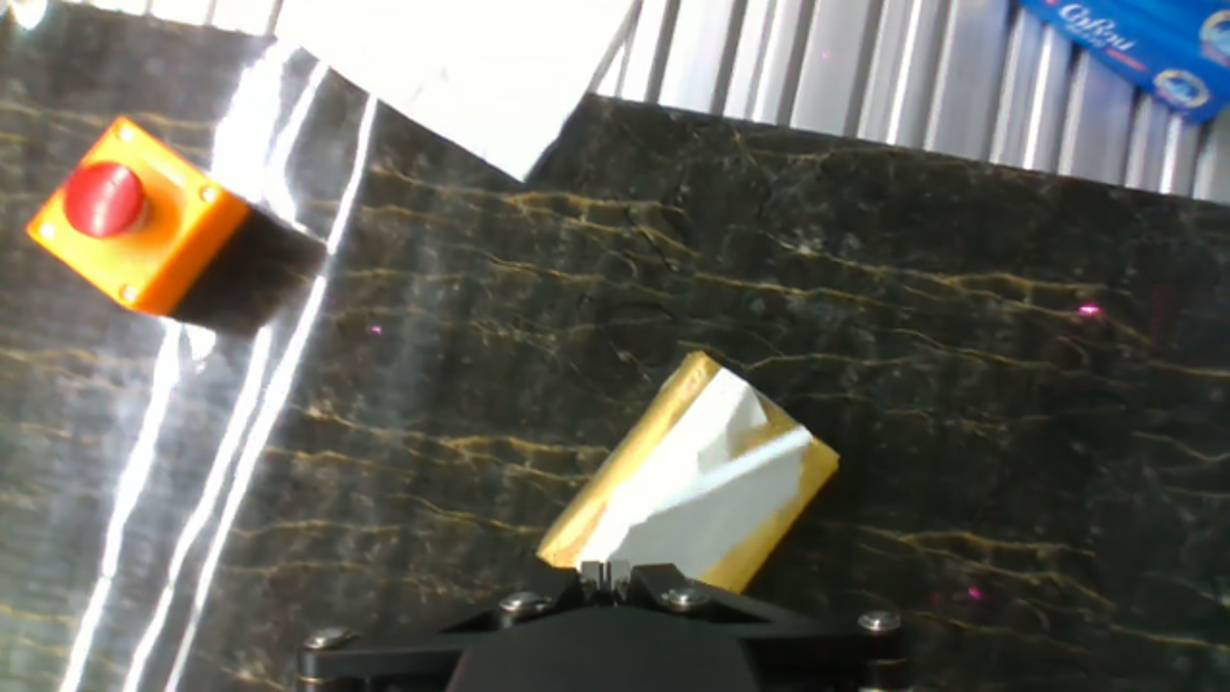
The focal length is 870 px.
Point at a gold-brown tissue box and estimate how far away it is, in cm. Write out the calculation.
Position in the image: (702, 489)
Opposite edges: (618, 449), (762, 564)
Size in the image = √((762 − 618)² + (564 − 449)²) = 184 px
Physical size ≈ 8.9 cm
Distance = focal length × physical size ÷ size in the image = 870 × 8.9 ÷ 184 = 42.1 cm
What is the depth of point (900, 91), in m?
0.511
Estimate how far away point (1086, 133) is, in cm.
50.3
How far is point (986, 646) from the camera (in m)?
0.465
